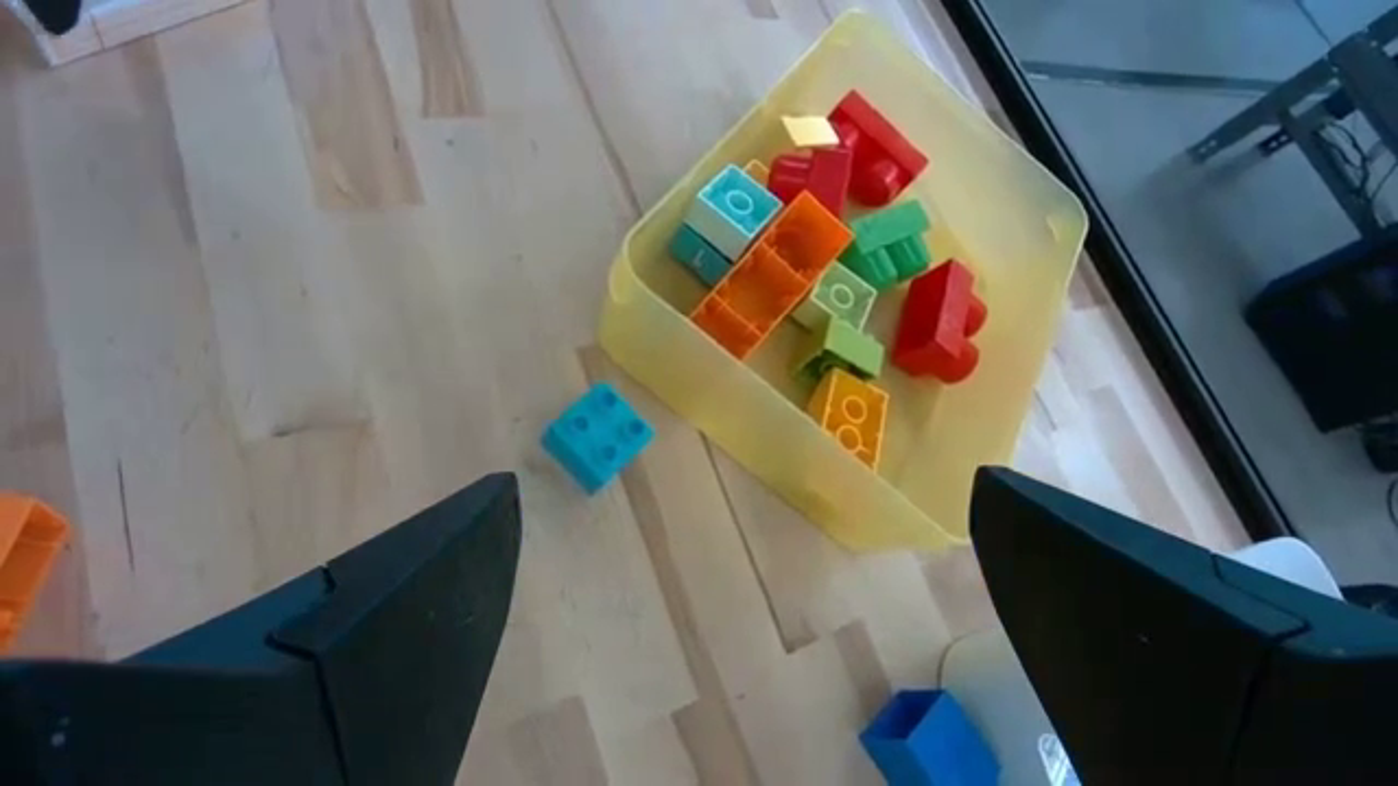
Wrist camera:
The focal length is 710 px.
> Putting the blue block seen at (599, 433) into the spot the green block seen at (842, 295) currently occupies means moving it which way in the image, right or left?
right
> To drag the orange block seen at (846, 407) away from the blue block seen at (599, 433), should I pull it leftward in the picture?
no
